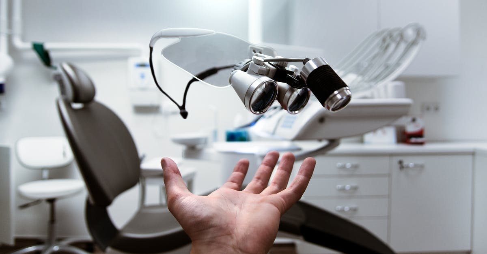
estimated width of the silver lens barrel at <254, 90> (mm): 29
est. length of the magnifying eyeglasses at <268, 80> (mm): 174
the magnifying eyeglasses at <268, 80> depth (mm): 288
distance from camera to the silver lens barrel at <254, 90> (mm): 284
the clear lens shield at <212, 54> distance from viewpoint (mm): 370
